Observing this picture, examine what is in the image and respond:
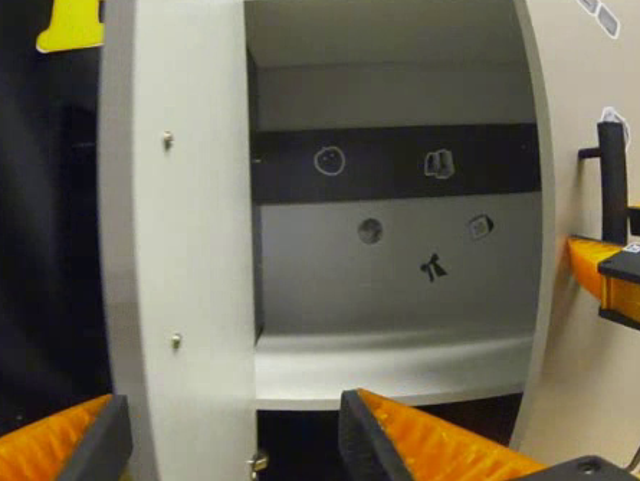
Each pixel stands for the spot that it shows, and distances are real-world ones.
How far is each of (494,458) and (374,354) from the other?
46.5 centimetres

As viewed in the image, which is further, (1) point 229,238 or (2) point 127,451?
(1) point 229,238

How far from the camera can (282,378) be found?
484mm

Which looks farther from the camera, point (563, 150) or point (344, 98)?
point (344, 98)

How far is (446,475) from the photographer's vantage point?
3.87 inches

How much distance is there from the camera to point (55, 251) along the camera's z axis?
2.547ft

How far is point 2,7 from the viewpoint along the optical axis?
2.264 feet

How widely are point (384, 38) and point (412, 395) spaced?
18.81 inches

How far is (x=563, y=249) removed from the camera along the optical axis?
316 millimetres

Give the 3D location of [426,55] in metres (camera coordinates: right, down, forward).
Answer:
(0.169, -0.301, 0.620)

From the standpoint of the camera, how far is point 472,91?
66.4 cm

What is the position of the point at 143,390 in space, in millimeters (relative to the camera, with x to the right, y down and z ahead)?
(-60, 63, 148)

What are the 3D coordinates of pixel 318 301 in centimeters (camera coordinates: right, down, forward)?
(0.0, 10.6, 69.9)

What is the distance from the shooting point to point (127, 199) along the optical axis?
0.463 feet

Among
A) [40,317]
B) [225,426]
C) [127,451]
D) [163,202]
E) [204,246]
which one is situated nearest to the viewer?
[127,451]

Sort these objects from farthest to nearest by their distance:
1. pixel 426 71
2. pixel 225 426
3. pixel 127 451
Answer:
1. pixel 426 71
2. pixel 225 426
3. pixel 127 451

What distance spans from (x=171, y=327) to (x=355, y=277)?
52.8 cm

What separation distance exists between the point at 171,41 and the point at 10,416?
99.1 cm

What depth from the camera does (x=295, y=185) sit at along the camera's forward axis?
0.674m

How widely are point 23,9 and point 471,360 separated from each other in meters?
1.086

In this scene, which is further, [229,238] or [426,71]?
[426,71]

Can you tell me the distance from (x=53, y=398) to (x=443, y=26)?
1015 mm

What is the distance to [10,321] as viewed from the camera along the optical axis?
0.756 m
